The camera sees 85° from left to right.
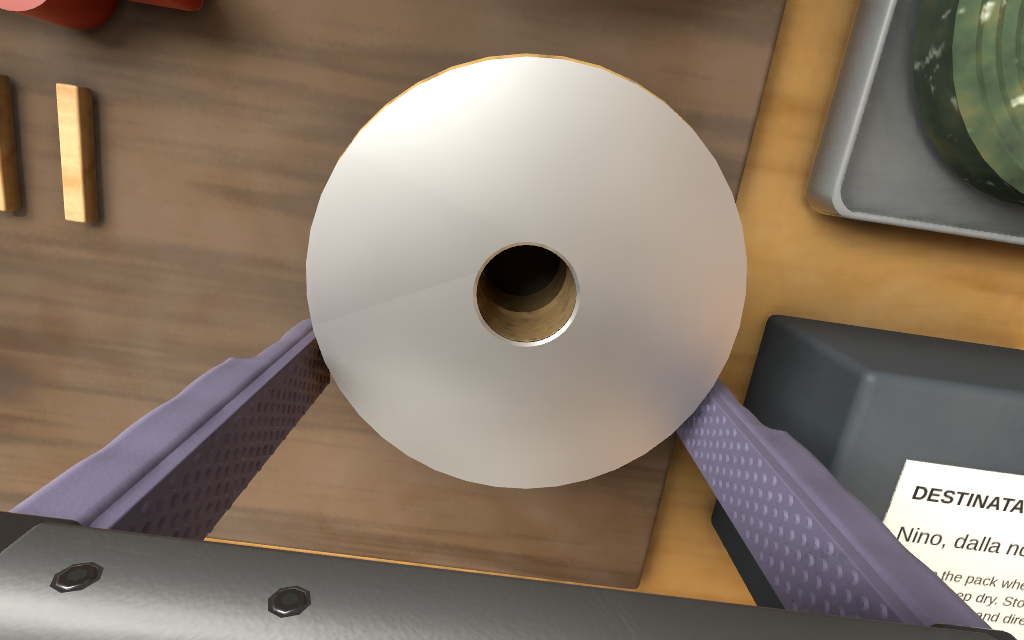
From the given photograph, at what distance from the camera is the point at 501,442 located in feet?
0.600

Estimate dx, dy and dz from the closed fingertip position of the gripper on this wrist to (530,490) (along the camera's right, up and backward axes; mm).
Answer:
(10, -58, -52)

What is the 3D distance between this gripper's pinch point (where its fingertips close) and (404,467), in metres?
0.083

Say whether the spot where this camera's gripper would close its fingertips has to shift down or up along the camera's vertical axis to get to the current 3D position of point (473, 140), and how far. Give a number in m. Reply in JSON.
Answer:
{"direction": "up", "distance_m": 0.071}

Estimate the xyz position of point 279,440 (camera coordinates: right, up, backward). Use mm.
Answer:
(-66, -34, -161)

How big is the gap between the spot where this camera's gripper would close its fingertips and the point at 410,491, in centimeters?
9.1

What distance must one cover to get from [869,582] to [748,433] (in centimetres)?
5.8

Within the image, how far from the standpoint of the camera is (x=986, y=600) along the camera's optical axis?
202 mm

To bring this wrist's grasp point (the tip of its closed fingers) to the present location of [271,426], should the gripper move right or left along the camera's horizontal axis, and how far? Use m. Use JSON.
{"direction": "left", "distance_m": 0.064}

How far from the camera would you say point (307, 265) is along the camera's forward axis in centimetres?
16.7

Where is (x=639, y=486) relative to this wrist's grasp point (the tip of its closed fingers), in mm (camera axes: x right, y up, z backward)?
(60, -56, -52)

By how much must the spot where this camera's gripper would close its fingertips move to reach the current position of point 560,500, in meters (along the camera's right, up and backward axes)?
(0.024, -0.063, -0.054)

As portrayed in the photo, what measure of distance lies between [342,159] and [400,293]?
0.041 meters

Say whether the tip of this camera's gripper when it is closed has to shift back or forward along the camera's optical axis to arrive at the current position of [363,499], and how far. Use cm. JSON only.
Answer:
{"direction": "forward", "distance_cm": 5.3}

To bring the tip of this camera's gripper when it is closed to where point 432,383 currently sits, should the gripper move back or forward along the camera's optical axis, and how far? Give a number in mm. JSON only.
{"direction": "back", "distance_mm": 30}

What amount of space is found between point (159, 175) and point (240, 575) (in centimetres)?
20.5

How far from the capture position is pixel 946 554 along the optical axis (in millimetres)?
197

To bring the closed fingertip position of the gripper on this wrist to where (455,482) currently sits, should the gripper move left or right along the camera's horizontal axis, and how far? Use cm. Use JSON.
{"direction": "left", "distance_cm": 2.5}

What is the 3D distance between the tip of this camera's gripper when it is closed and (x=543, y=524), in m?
0.096

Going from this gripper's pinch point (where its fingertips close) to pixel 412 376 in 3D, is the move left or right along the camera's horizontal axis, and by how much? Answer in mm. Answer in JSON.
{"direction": "left", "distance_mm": 30}
